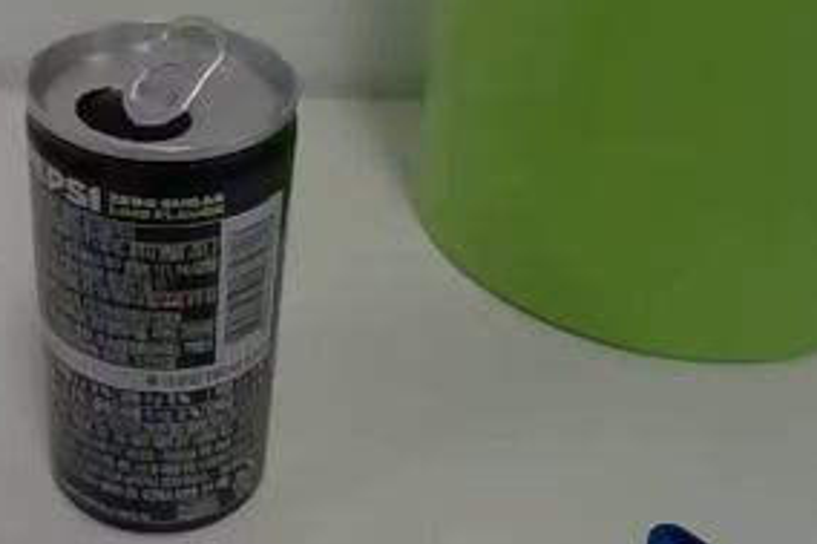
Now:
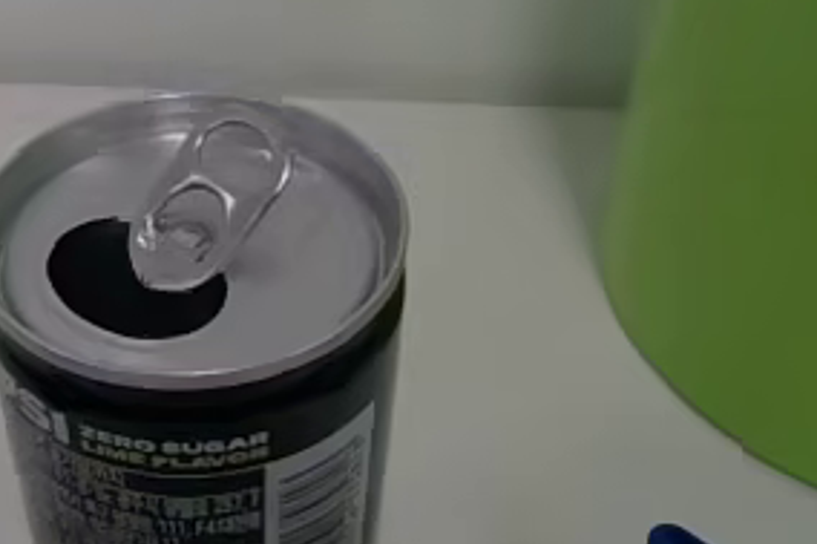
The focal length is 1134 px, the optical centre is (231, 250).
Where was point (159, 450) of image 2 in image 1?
[159, 206]
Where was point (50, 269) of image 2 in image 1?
[77, 110]
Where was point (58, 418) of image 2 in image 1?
[94, 192]
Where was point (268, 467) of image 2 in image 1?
[223, 221]
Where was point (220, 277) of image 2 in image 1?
[185, 114]
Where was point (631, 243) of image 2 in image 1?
[439, 177]
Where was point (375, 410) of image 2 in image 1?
[282, 201]
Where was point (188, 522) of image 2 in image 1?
[172, 264]
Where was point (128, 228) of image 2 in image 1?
[121, 93]
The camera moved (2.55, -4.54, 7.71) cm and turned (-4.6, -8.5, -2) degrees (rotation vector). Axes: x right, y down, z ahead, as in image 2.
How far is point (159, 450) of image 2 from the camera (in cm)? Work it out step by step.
Same point in image 1: (159, 206)
Lens distortion: small
With the camera's turn undone = (159, 206) rotated by (4.6, 8.5, 2) degrees = (331, 114)
Shift in y = 114 − 450 = -336 px
Pixels from centre = 114 − 250 = -136 px
Depth = (focal length × move down − pixels from centre × move ahead) ÷ shift = (1134 × (-4.54) − (-136) × 7.71) ÷ (-336) = (-5148.36 − (-1048.56)) ÷ (-336) = -4099.8 ÷ (-336) = 12.2 cm
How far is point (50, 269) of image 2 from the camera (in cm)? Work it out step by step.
Same point in image 1: (77, 110)
Lens distortion: small
With the camera's turn undone = (77, 110) rotated by (4.6, 8.5, 2) degrees = (252, 16)
Shift in y = 16 − 269 = -253 px
Pixels from centre = 16 − 250 = -234 px
Depth = (focal length × move down − pixels from centre × move ahead) ÷ shift = (1134 × (-4.54) − (-234) × 7.71) ÷ (-253) = (-5148.36 − (-1804.14)) ÷ (-253) = -3344.22 ÷ (-253) = 13.2 cm
